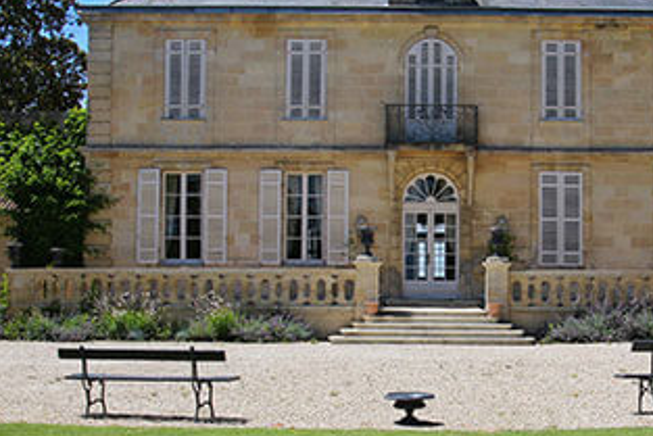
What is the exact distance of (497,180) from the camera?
2166cm

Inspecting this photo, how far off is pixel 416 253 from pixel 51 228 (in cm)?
746

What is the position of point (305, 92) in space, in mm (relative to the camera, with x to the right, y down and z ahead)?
(-414, -2661, 22183)

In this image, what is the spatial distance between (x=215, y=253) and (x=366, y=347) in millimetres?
6281

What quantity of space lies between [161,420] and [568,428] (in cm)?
364

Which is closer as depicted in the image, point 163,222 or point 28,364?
point 28,364

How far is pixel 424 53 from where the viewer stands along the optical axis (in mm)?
21941

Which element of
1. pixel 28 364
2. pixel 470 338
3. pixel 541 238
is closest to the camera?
pixel 28 364

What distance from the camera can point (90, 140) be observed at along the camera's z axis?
22541 mm

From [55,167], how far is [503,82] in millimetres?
9458

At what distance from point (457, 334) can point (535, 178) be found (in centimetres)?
535

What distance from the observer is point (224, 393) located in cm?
1131

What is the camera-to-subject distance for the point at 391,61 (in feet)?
72.2

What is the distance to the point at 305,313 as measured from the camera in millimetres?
18606

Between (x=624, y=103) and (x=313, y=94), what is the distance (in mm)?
6623

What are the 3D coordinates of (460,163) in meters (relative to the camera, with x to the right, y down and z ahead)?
(2.83, -1.15, 21.70)

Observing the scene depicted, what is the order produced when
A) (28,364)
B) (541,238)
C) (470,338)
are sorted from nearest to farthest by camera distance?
(28,364)
(470,338)
(541,238)

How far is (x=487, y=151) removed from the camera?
21.5 metres

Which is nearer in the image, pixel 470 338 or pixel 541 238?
pixel 470 338

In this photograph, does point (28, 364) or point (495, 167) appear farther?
point (495, 167)

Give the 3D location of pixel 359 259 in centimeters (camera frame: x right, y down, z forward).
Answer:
(63, 75, 1888)

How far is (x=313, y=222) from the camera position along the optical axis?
2203cm

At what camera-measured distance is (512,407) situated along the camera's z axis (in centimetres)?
998
